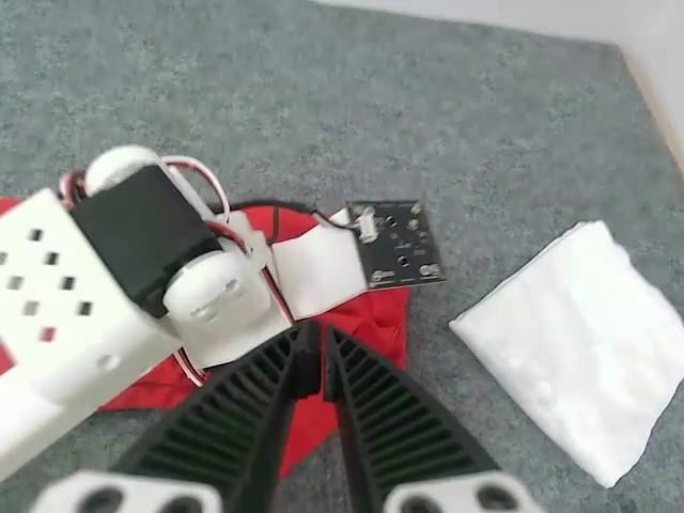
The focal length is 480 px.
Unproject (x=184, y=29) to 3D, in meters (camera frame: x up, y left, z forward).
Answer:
(0.208, 0.152, 0.443)

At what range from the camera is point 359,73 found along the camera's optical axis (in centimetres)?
45.9

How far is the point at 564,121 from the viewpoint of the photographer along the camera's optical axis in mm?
484

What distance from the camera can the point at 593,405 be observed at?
324mm

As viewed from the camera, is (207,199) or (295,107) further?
(295,107)

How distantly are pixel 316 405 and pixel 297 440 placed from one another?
2.4 centimetres

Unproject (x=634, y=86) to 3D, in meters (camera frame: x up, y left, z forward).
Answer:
(0.188, -0.312, 0.532)

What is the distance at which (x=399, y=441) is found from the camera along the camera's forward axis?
9.0cm

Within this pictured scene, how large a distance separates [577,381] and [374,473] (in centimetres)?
29.5

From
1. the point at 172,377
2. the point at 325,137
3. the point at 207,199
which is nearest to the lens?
the point at 172,377

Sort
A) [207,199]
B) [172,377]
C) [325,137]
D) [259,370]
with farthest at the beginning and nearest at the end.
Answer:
[325,137], [207,199], [172,377], [259,370]

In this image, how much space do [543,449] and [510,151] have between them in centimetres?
26.0

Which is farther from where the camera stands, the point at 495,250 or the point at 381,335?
the point at 495,250

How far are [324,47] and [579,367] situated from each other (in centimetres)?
35.8

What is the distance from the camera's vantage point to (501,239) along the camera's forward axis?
0.40 meters

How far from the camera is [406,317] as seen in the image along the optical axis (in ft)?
1.16

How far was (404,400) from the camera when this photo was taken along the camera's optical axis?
0.10 meters

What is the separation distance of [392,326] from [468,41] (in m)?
0.34

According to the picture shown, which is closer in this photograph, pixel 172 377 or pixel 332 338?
pixel 332 338

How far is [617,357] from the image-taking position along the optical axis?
34.8cm

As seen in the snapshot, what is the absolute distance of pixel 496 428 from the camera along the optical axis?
1.085ft

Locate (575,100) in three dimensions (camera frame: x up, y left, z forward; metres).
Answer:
(0.162, -0.233, 0.501)

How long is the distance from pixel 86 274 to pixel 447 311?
265 millimetres
